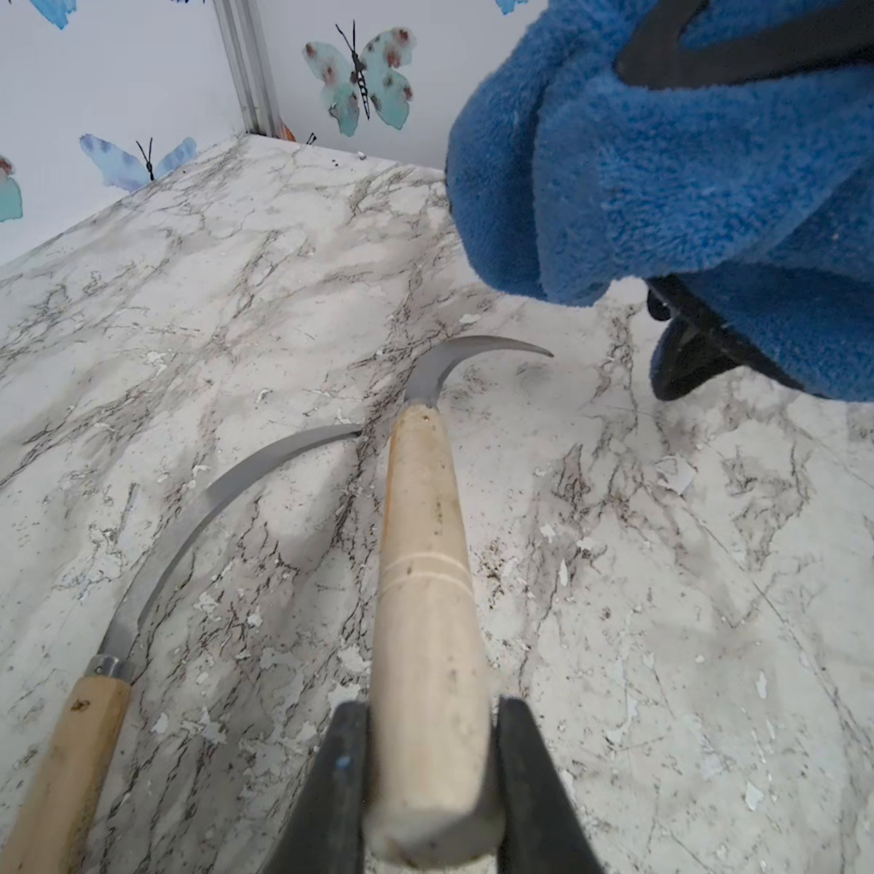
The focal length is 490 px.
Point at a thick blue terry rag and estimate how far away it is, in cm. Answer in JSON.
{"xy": [832, 198], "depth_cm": 11.2}
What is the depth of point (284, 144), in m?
0.575
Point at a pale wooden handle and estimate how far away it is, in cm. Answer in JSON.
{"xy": [46, 842], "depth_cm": 15.8}
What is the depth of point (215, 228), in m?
0.453
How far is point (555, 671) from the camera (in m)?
0.205
